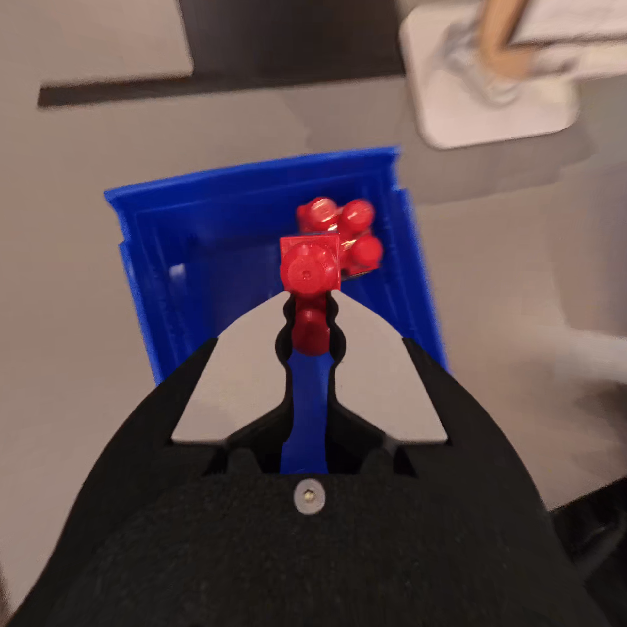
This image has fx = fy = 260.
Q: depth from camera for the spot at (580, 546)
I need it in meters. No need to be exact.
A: 0.40 meters
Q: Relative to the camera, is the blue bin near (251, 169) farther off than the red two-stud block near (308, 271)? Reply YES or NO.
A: YES
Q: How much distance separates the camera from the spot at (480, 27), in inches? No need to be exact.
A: 7 inches
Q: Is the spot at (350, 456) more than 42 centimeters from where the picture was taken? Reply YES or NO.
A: NO
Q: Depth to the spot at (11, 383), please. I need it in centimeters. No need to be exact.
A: 25 centimeters
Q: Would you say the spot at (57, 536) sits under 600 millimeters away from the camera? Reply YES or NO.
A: YES
